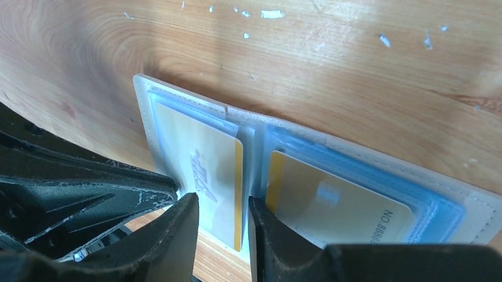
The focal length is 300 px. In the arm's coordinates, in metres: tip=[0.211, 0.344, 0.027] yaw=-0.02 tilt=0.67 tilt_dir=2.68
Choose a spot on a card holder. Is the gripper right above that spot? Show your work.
Card holder: at (462, 213)
Spot straight below the gripper: (227, 195)
Gap right in the image ≈ 0.089 m
Gap up in the image ≈ 0.034 m (measured in the arm's xy plane; from this camera angle, the point appears below the landing spot)
Image right, in the arm's axes = (cos(yaw), sin(yaw)) = (cos(-0.02), sin(-0.02)) = (1.000, -0.020)
Image up, in the arm's axes = (-sin(yaw), cos(yaw)) = (0.020, 1.000)
Move = gap right × image right + gap up × image up = 0.089 × (1.000, -0.020) + 0.034 × (0.020, 1.000) = (0.090, 0.032) m
Goal = tip + move = (0.211, 0.344) + (0.090, 0.032) = (0.301, 0.376) m
Length of the move = √(0.090² + 0.032²) = 0.096 m
Lined up (within 0.02 m)? 0.096 ≥ 0.02, so no
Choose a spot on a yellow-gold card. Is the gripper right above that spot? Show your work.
Yellow-gold card: at (335, 213)
Spot straight below the gripper: (227, 195)
Gap right in the image ≈ 0.053 m
Gap up in the image ≈ 0.017 m (measured in the arm's xy plane; from this camera angle, the point appears below the landing spot)
Image right, in the arm's axes = (cos(yaw), sin(yaw)) = (cos(-0.02), sin(-0.02)) = (1.000, -0.020)
Image up, in the arm's axes = (-sin(yaw), cos(yaw)) = (0.020, 1.000)
Move = gap right × image right + gap up × image up = 0.053 × (1.000, -0.020) + 0.017 × (0.020, 1.000) = (0.053, 0.016) m
Goal = tip + move = (0.211, 0.344) + (0.053, 0.016) = (0.264, 0.360) m
Length of the move = √(0.053² + 0.016²) = 0.055 m
Lined up (within 0.02 m)? 0.055 ≥ 0.02, so no
